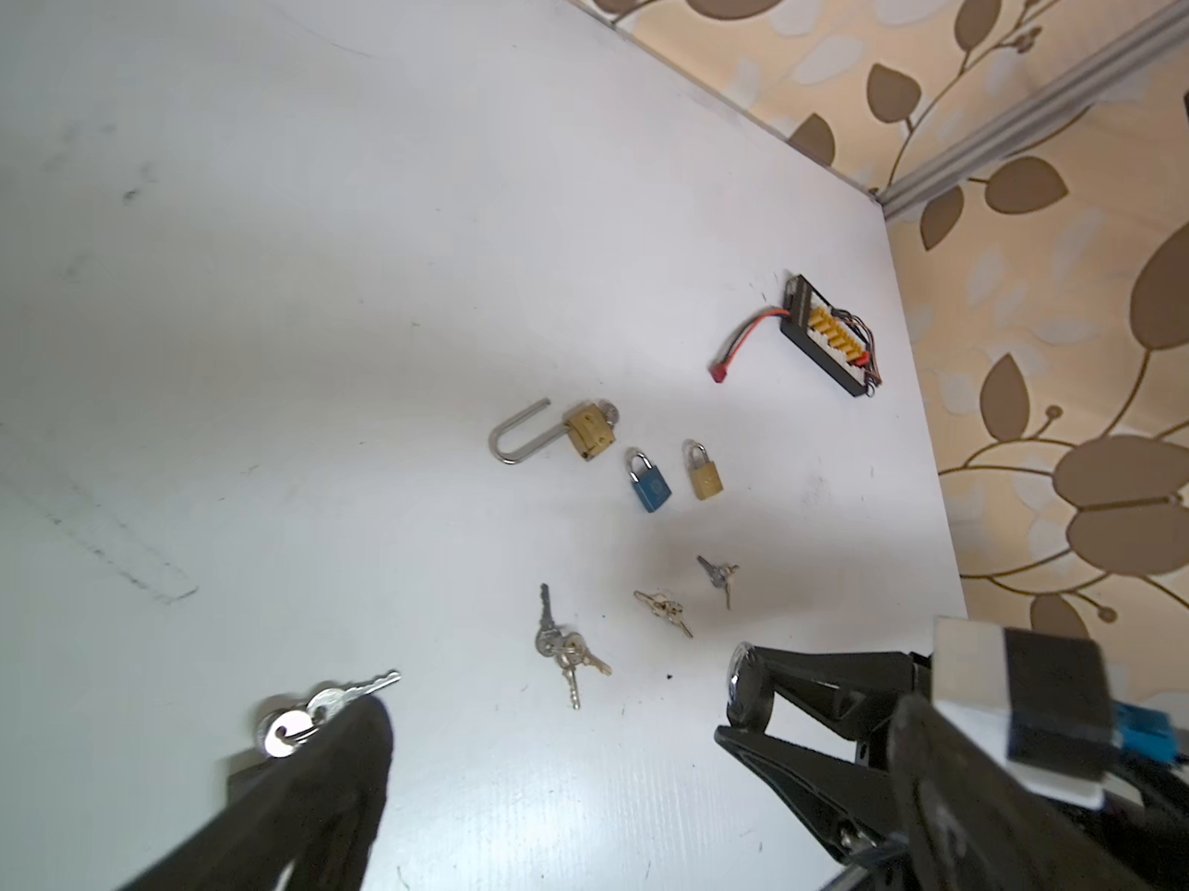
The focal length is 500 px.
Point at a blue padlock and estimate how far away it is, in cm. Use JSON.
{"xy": [652, 489], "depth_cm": 36.7}
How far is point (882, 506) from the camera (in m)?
0.572
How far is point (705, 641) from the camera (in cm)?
37.7
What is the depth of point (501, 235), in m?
0.348
